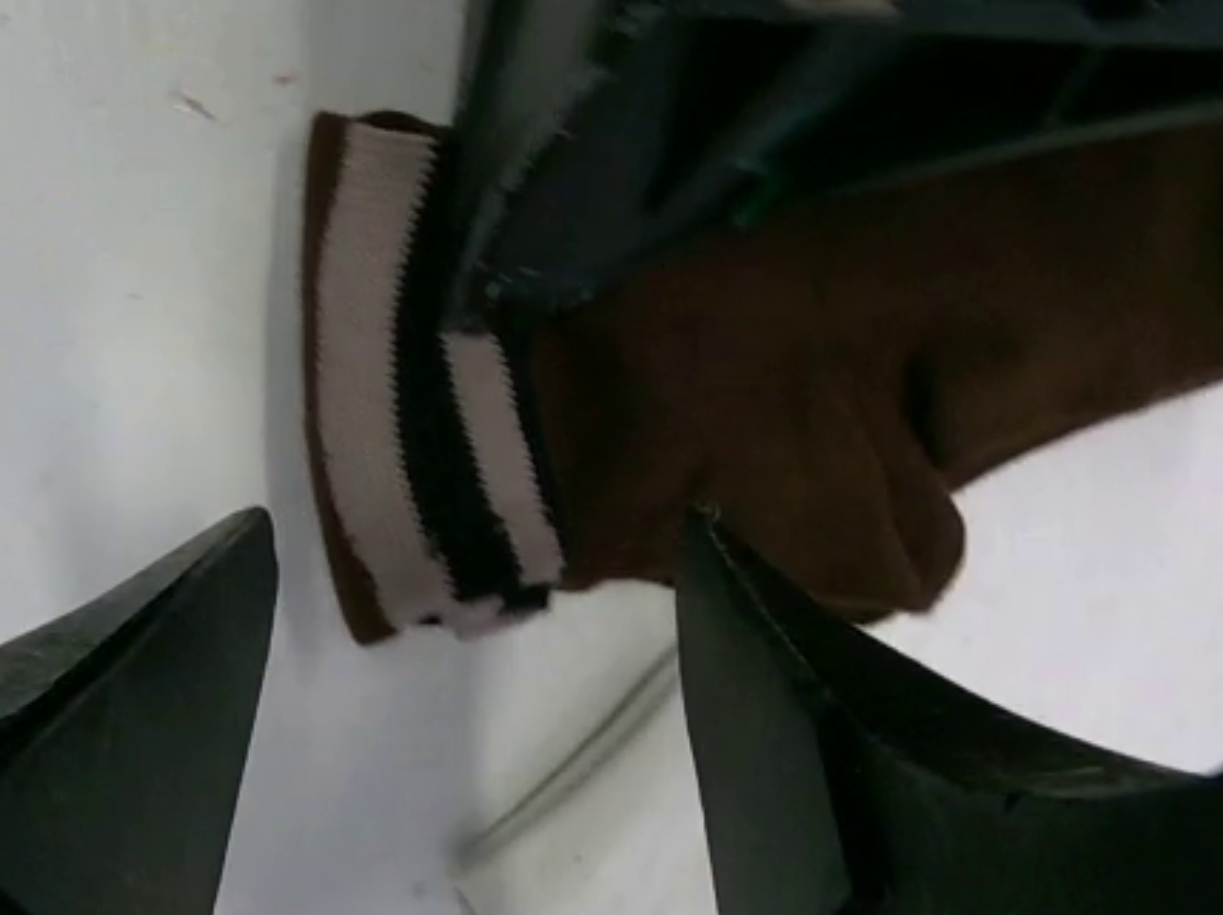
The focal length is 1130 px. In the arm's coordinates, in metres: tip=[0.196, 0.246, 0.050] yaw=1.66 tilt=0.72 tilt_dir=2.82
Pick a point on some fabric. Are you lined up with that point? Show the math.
Fabric: pixel (839, 363)
Spot straight below the gripper: (438, 504)
Error right in the image: about 0.081 m
Error up in the image: about 0.012 m
Image right, in the arm's axes = (cos(yaw), sin(yaw)) = (cos(1.66), sin(1.66)) = (-0.089, 0.996)
Image up, in the arm's axes = (-sin(yaw), cos(yaw)) = (-0.996, -0.089)
Move = error right * image right + error up * image up = 0.081 * (-0.089, 0.996) + 0.012 * (-0.996, -0.089) = (-0.019, 0.080) m
New position = tip + move = (0.196, 0.246) + (-0.019, 0.080) = (0.177, 0.326) m
Length of the move = sqrt((-0.019)^2 + 0.080^2) = 0.082 m
Lined up (within 0.02 m)? 0.082 >= 0.02, so no
